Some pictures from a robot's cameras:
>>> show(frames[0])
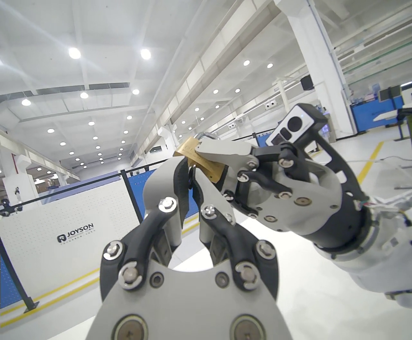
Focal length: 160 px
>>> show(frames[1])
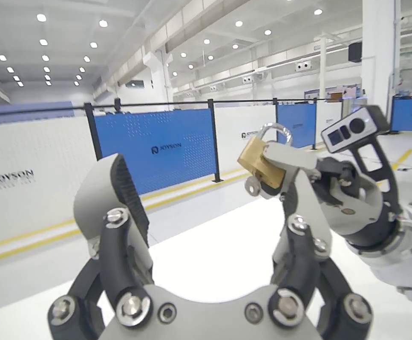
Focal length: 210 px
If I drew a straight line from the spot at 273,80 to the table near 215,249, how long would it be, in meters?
8.96 m.
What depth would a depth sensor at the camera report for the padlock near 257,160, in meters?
0.18 m.
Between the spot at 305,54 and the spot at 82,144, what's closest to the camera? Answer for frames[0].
The spot at 305,54.
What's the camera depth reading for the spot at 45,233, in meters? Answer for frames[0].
1.59 m.
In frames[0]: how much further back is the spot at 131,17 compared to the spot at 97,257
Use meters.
3.21 m.
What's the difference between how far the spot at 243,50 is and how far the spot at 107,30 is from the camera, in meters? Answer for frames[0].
1.83 m.
